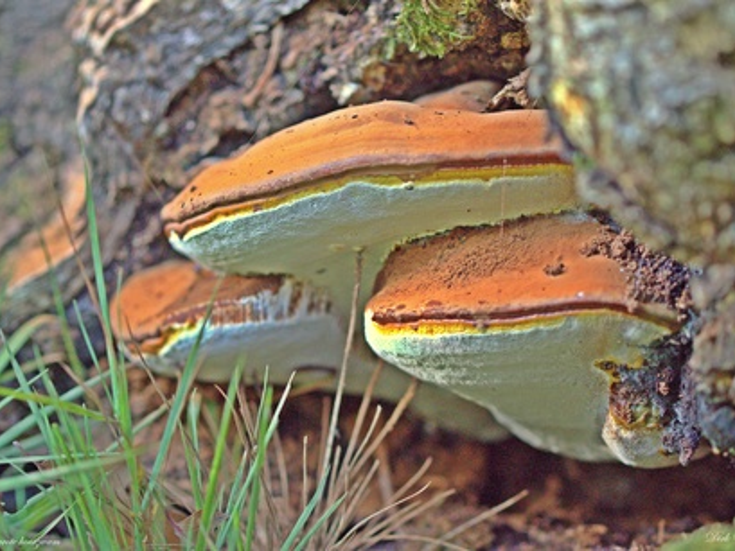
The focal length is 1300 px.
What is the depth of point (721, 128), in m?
0.381
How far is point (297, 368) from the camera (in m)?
0.626
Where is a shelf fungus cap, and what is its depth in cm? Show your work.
Location: (367, 191)
Edge pixels: (166, 230), (557, 151)
Size in the image = √((557 - 166)² + (230 - 151)²) = 399 px
Actual size ≈ 15.0 cm
Depth = focal length × actual size / size in the image = 1300 × 15.0 / 399 = 48.9 cm
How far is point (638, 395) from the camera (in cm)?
49.8
